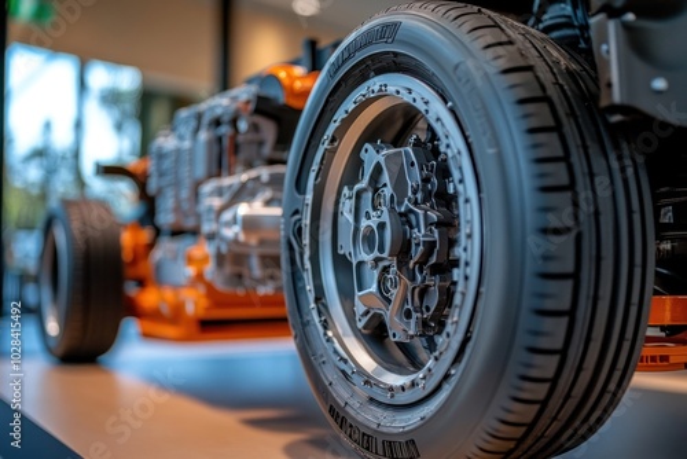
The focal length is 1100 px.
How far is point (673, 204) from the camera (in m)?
1.55
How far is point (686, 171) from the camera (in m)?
1.50
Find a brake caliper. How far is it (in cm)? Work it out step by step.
Position in the image: (400, 239)
Edges: (399, 149), (401, 341)
Size in the image = √((401 − 399)² + (341 − 149)²) = 192 px
Actual size ≈ 26.7 cm
Depth = focal length × actual size / size in the image = 1100 × 26.7 / 192 = 153.0 cm
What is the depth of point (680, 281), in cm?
158.8
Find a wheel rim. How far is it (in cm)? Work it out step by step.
Position in the image: (393, 239)
Edges: (390, 74), (396, 401)
Size in the image = √((396 − 390)² + (401 − 74)²) = 327 px
Actual size ≈ 46.3 cm
Depth = focal length × actual size / size in the image = 1100 × 46.3 / 327 = 155.7 cm
